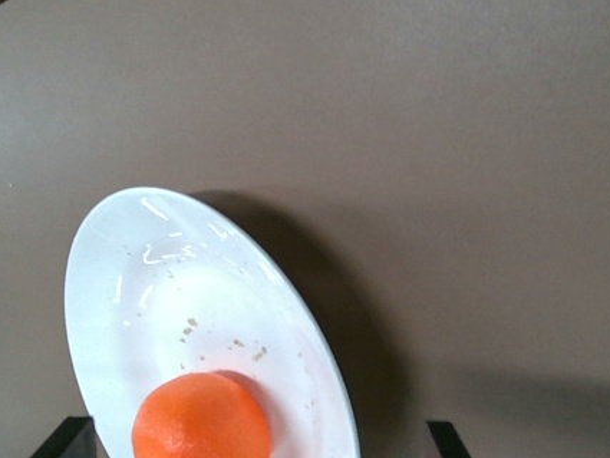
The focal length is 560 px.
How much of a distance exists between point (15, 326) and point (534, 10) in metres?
0.49

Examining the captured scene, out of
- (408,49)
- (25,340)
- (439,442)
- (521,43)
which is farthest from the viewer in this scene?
(25,340)

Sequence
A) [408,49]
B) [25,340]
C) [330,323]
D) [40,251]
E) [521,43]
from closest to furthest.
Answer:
[521,43] < [408,49] < [330,323] < [40,251] < [25,340]

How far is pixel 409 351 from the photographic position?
24.6 centimetres

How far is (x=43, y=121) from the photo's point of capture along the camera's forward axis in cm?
38.8

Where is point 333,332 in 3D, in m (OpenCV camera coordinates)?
(0.014, 0.050, 0.271)

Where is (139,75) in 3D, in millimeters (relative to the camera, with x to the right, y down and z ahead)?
(-94, -87, 314)

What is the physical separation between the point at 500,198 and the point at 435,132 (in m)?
0.04

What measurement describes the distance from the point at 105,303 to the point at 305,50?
208 mm

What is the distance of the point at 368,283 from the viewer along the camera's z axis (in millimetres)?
251

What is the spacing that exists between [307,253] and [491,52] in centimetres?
12.3

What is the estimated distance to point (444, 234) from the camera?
224 mm

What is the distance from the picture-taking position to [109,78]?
33.2 centimetres

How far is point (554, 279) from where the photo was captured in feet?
0.66

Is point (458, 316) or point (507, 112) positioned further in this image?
point (458, 316)

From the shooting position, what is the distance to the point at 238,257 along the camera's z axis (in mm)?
264

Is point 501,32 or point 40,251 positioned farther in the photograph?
point 40,251

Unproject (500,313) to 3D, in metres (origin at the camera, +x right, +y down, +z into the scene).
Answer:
(0.076, 0.033, 0.217)

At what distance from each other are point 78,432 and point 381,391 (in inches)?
6.17

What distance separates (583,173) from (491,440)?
117mm

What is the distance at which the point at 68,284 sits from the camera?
348mm

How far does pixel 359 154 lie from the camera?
9.40 inches

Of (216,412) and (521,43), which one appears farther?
(216,412)
